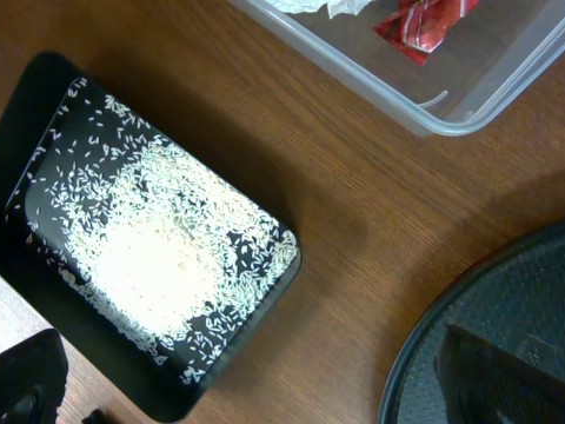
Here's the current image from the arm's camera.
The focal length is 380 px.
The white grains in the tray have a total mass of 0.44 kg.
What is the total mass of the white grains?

0.44 kg

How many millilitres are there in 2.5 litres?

2500 millilitres

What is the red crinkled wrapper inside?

A clear plastic container

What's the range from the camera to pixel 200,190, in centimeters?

Estimated at 30.9 centimeters.

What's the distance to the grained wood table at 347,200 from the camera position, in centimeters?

Approximately 29.2 centimeters.

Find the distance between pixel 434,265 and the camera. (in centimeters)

Pixel 434,265 sits about 28.3 centimeters away.

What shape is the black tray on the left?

It is a rectangle with rounded corners.

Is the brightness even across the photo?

No, the middle of the pile of white grains is so bright that it looks washed out.

